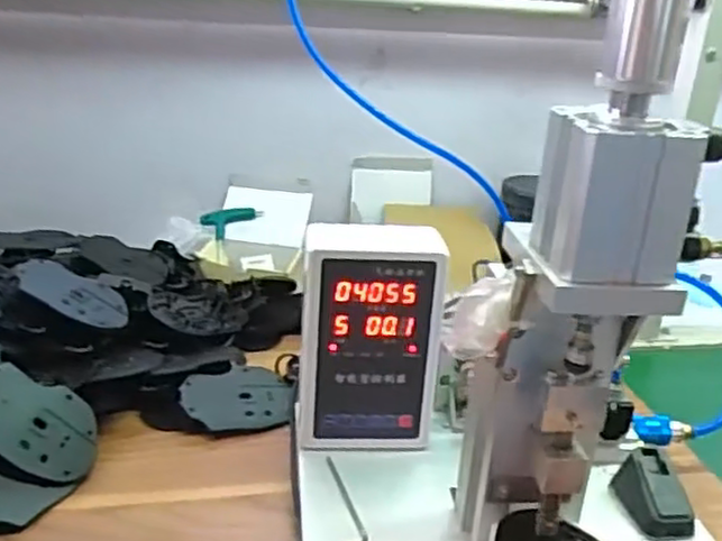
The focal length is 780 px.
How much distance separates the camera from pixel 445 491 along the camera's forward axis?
0.61 meters

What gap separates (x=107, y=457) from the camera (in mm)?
646

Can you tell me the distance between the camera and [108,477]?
2.072ft

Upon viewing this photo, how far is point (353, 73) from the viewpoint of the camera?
1061 millimetres

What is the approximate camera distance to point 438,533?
568mm

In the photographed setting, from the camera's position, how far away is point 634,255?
0.40 metres

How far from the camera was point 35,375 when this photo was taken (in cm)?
64.1

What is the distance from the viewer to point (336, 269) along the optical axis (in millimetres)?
593

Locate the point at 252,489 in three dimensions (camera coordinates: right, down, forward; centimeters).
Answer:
(-8.9, 18.0, 63.7)

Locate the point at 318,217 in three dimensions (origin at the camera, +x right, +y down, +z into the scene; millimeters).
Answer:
(-61, -76, 1107)

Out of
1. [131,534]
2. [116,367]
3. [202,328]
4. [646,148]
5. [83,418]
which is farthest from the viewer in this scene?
[202,328]

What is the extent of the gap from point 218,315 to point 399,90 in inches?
17.90

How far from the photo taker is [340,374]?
62.2cm

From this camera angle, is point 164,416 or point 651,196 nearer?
point 651,196

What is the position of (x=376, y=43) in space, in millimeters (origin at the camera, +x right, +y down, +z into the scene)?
(21, -310, 1059)

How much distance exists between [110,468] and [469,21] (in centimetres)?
76.8

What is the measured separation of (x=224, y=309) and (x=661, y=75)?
574 millimetres

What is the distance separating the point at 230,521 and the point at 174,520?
0.04 metres

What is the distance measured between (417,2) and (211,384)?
2.008 ft

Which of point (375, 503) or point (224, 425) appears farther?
point (224, 425)

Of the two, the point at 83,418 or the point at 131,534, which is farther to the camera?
the point at 83,418

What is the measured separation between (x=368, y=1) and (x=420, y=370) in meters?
0.58

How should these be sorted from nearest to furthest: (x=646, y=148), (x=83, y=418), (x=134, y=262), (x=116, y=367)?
(x=646, y=148)
(x=83, y=418)
(x=116, y=367)
(x=134, y=262)
